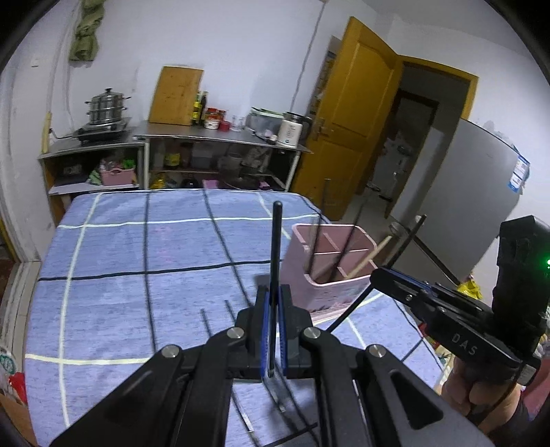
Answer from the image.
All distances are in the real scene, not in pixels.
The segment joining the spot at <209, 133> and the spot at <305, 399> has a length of 1349 mm.
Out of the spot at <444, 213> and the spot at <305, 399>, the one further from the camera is the spot at <444, 213>.
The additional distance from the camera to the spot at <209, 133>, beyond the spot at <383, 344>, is 839 mm.
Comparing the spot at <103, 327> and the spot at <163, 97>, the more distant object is the spot at <163, 97>.
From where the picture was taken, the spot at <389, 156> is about 3199 mm away.
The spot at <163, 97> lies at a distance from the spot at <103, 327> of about 1481 mm.
